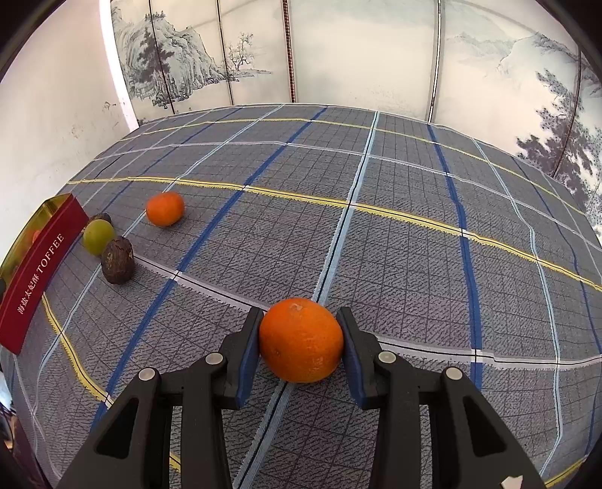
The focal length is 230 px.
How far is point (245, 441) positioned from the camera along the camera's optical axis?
0.086m

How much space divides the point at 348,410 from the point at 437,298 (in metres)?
0.089

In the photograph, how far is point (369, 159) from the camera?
24.7 cm

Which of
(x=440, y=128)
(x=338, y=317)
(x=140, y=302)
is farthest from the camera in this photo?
(x=440, y=128)

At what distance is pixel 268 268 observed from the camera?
155 millimetres

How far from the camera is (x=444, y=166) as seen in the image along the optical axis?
24.0cm

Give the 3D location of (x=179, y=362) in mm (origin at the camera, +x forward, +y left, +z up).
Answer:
(114, 71, -63)

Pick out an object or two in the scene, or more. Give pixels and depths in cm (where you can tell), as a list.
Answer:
- grey plaid tablecloth (395,226): 17.4 cm
- small orange citrus fruit (301,344): 8.5 cm
- green fruit (98,237)

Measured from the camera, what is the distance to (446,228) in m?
0.169

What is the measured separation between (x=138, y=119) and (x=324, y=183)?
1.915 m

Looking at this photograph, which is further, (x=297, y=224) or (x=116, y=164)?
(x=116, y=164)

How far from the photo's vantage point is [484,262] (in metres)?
0.144

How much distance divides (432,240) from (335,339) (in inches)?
4.98

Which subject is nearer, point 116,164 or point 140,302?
point 140,302

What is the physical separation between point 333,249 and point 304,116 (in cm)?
32.6

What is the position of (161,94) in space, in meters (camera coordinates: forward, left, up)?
(1.031, 0.904, 1.055)

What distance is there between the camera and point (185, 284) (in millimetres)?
149

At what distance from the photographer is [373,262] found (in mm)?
153
